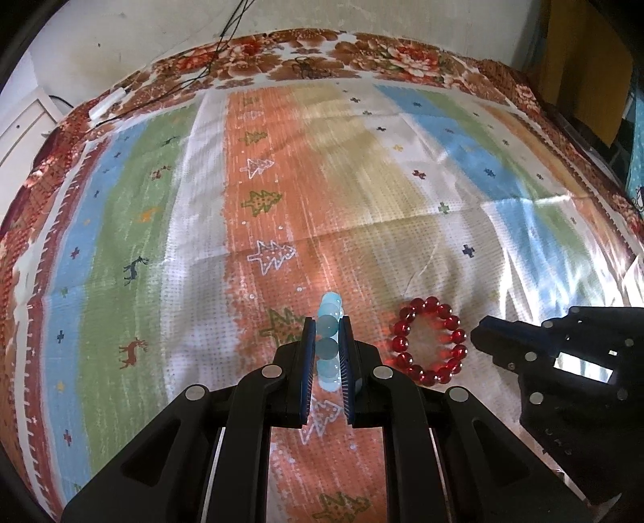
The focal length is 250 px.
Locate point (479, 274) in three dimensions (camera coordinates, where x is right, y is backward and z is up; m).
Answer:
(0.151, -0.210, -0.009)

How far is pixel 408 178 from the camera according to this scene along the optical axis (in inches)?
10.66

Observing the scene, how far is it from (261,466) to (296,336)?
0.441 ft

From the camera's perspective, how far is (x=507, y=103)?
57.3 cm

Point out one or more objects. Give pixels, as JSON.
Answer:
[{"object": "light blue bead bracelet", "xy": [328, 342]}, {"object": "red bracelet", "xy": [428, 342]}, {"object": "white plug strip", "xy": [108, 102]}]

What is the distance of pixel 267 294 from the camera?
0.636ft

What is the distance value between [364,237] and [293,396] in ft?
0.575

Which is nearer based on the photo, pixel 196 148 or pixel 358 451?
pixel 358 451

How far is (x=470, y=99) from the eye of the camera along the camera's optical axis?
506 mm

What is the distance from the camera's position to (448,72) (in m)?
0.548

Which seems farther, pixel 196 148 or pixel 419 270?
pixel 196 148

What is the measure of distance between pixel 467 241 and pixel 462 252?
19mm

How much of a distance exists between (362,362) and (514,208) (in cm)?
32.1

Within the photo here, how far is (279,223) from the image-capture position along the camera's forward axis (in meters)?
0.231

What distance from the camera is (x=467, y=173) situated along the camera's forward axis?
291 mm

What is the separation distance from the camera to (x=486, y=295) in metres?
0.198

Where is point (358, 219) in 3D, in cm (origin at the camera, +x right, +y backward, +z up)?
(3.2, -23.6, 4.5)

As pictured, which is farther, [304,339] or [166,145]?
[166,145]
